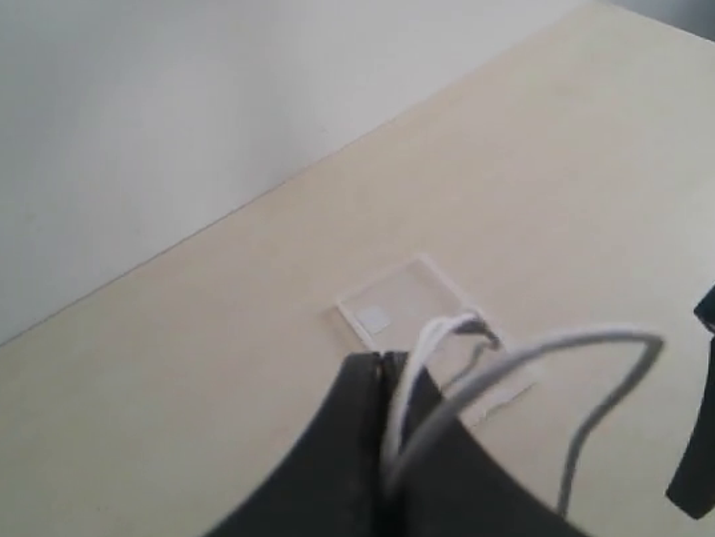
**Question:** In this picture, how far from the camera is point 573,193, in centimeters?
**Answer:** 75.0 cm

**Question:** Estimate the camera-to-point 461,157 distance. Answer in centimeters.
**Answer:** 81.4 cm

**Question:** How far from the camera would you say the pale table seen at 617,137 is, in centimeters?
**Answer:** 80.6 cm

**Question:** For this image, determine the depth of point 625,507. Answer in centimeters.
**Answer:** 52.1 cm

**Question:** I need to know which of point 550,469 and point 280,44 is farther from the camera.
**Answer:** point 280,44

